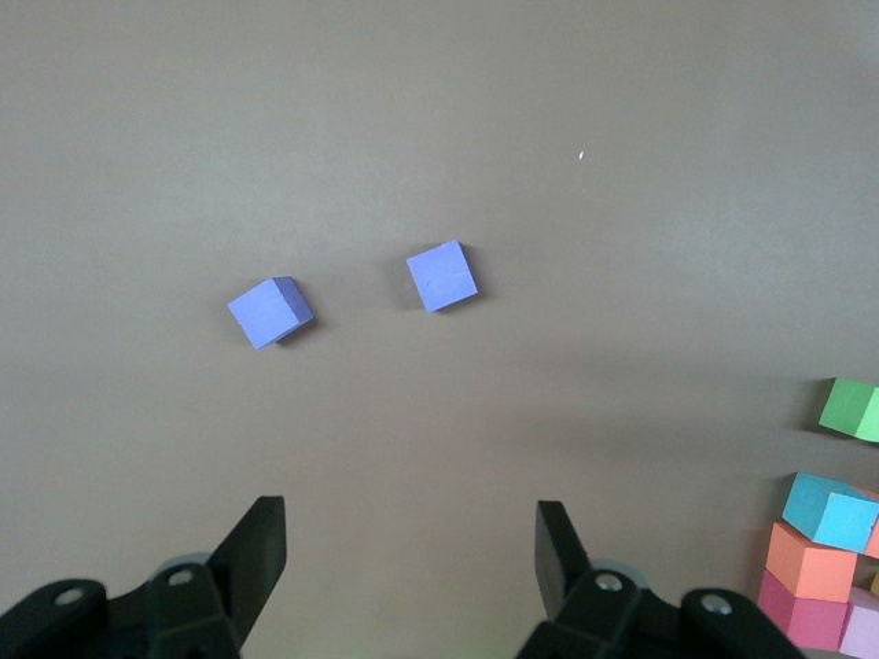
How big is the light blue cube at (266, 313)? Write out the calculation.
Real span ~ 7.7 cm
Edge pixels: (241, 329), (300, 293)
Span in pixels = sqrt((300 - 241)**2 + (329 - 293)**2) = 69 px
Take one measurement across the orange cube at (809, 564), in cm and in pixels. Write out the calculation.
Real span ~ 6.6 cm
Edge pixels: (796, 596), (818, 544)
Span in pixels = sqrt((818 - 796)**2 + (596 - 544)**2) = 56 px
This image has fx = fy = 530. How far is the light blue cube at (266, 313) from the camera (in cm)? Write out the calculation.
Depth = focal length * real span / span in pixels = 530 * 7.7 / 69 = 59.1 cm
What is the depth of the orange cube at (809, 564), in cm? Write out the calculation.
Depth = focal length * real span / span in pixels = 530 * 6.6 / 56 = 62.5 cm
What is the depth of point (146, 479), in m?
0.676
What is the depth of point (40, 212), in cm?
63.7
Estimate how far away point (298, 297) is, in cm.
62.5
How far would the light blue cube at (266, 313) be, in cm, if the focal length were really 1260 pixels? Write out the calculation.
Depth = focal length * real span / span in pixels = 1260 * 7.7 / 69 = 140.6 cm
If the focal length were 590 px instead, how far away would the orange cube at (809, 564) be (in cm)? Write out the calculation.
Depth = focal length * real span / span in pixels = 590 * 6.6 / 56 = 69.5 cm
